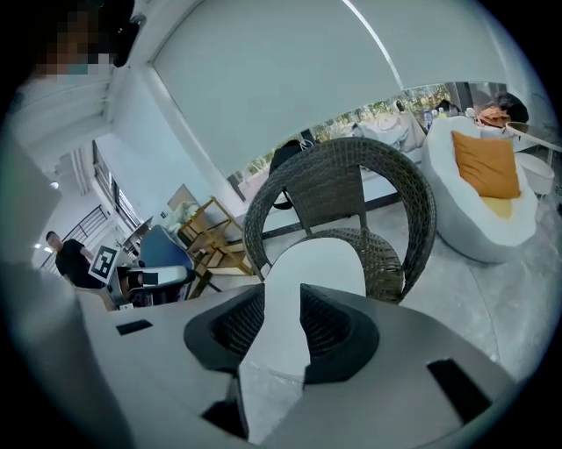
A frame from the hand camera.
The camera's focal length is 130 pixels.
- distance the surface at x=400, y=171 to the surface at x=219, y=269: 135.4 cm.
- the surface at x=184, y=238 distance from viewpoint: 125.6 cm.
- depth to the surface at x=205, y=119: 90.8 cm.
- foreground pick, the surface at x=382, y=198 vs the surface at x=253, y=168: The surface at x=382, y=198.
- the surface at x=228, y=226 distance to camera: 139.2 cm.
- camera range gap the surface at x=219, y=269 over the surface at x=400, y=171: 91.3 cm.
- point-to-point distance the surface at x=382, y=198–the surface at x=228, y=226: 145.4 cm.
